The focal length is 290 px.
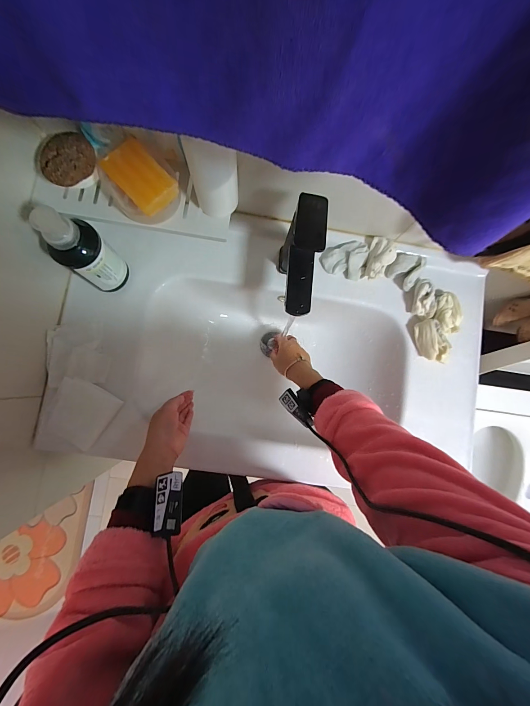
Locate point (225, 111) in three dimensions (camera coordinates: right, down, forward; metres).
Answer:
(-0.027, -0.164, 0.198)

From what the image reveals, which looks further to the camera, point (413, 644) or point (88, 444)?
point (88, 444)

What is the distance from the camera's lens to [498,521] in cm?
20.7

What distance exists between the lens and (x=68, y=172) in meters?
0.382

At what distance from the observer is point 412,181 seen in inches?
8.47

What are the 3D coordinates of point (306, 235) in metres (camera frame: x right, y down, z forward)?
(0.061, -0.172, 0.426)

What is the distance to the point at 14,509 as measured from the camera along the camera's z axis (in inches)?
18.51

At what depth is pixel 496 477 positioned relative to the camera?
3.502ft

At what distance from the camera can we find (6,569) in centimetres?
108.0

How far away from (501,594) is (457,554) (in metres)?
0.056

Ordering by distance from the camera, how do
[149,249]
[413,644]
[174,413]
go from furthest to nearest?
[149,249], [174,413], [413,644]

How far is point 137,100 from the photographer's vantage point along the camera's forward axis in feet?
0.666

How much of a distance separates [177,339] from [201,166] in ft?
1.014

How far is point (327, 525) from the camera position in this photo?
289mm

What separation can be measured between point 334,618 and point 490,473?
1.235m

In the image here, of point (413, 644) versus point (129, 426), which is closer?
point (413, 644)

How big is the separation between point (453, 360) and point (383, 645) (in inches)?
21.13

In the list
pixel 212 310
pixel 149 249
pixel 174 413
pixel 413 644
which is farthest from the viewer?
pixel 212 310

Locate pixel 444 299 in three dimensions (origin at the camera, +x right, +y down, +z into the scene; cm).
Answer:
(34.2, -10.3, 55.8)

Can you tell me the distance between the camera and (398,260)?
568mm

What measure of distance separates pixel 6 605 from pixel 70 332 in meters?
1.295

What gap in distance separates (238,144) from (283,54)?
72mm

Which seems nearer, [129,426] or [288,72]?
[288,72]
